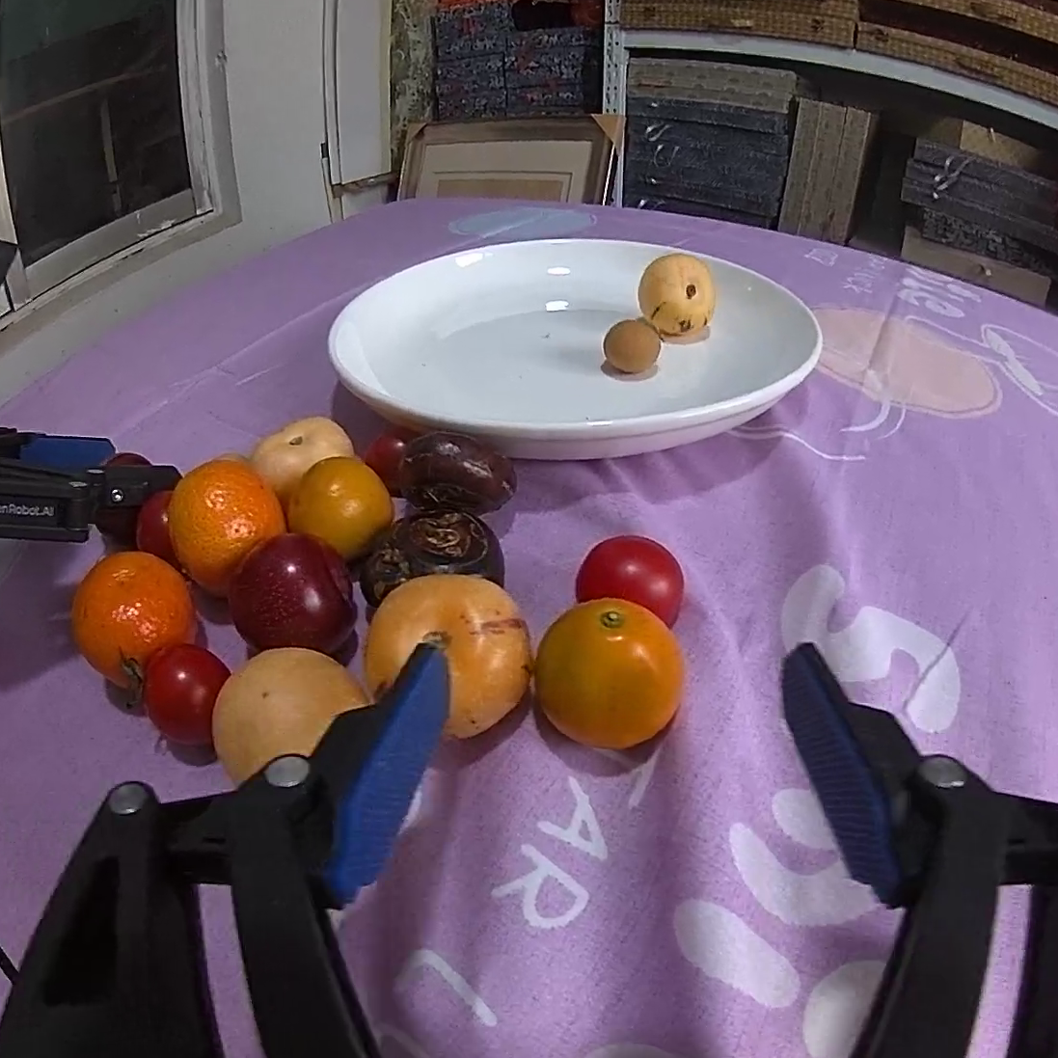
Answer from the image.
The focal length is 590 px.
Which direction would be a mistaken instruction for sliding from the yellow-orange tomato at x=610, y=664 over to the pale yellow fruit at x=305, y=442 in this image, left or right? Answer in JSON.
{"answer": "right"}
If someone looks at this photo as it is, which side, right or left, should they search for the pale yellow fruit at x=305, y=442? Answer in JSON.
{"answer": "left"}
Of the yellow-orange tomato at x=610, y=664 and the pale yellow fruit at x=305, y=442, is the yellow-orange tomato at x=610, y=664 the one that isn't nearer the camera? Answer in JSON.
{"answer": "no"}
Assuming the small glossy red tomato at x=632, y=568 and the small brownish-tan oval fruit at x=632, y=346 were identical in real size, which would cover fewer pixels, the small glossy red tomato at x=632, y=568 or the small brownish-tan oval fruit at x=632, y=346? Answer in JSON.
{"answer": "the small brownish-tan oval fruit"}
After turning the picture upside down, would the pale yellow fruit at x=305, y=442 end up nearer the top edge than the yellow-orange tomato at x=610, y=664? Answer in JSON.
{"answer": "no"}
